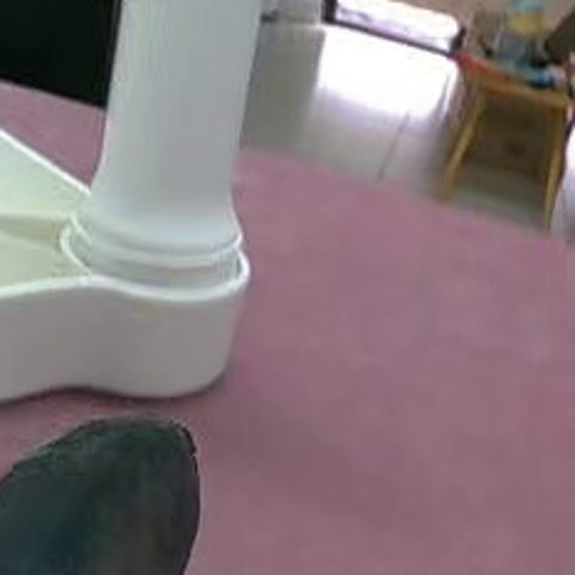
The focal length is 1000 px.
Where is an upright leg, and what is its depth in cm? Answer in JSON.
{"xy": [191, 35], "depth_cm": 29.3}
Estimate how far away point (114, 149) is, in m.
0.31
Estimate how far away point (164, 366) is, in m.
0.34
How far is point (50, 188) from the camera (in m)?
0.38
